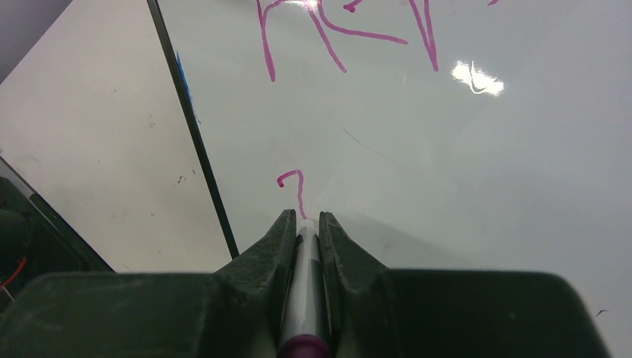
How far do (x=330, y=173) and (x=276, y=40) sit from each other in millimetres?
74

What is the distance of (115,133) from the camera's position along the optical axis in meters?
0.366

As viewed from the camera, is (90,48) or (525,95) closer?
(525,95)

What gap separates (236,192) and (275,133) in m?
0.042

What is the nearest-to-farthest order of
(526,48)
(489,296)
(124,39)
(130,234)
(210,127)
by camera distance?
(489,296) → (526,48) → (210,127) → (130,234) → (124,39)

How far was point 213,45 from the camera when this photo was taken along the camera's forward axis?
0.558ft

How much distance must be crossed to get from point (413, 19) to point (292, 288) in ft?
0.433

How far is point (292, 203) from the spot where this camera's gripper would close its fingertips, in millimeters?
35

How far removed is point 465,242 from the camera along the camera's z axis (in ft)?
0.556

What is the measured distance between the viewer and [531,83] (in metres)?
0.147

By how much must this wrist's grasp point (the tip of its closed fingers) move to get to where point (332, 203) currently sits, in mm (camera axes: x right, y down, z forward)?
(14, -5, 30)

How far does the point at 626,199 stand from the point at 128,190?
0.389 metres

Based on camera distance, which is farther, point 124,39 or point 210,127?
point 124,39

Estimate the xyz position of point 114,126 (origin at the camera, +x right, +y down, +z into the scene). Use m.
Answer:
(-0.230, -0.060, 0.370)

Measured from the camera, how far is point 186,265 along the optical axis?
29.3 centimetres

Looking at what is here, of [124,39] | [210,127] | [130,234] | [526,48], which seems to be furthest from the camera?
[124,39]

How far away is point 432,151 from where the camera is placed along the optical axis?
0.533 feet

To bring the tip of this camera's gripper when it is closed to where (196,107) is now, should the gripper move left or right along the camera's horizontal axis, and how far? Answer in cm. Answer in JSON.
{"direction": "left", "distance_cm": 6.2}

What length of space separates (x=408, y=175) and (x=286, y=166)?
0.065 metres

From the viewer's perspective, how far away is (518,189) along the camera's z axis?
15.8 cm

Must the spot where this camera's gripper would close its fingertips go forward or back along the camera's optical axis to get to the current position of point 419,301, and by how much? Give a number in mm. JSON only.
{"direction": "back", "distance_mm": 118}

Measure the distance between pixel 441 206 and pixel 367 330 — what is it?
0.456 feet

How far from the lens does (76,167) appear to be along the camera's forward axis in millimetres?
367

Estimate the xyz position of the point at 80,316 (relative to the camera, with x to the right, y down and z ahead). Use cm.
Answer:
(-2.2, 1.3, 3.1)

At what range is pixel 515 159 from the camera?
0.511 ft

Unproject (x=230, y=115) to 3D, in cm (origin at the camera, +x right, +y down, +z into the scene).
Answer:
(-4.5, -3.5, 17.8)

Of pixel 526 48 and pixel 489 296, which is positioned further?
pixel 526 48
